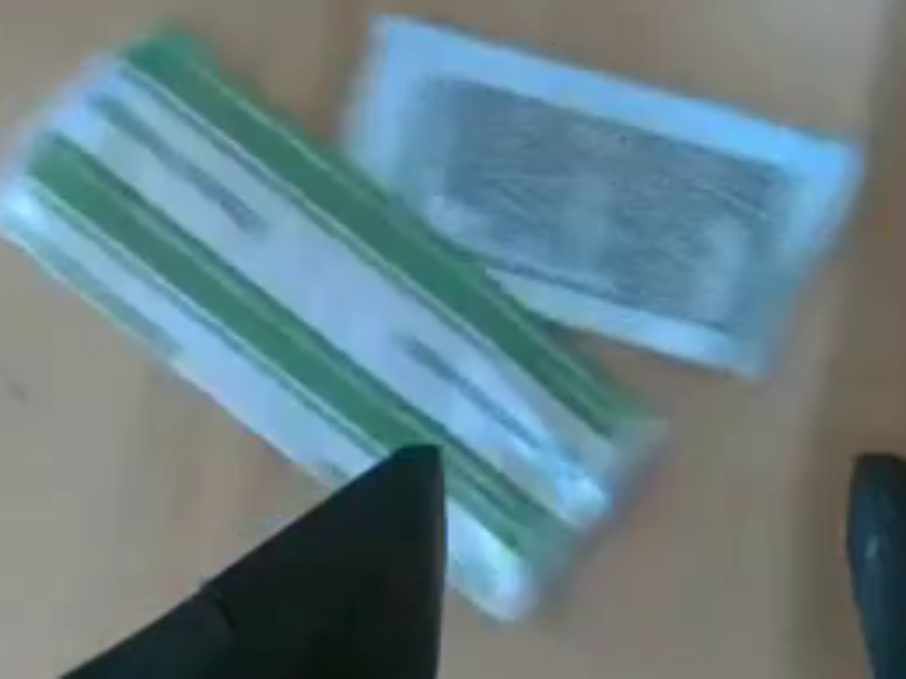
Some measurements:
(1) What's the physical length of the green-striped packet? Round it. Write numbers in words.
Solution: nine centimetres
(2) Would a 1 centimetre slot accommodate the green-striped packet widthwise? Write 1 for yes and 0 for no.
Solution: 0
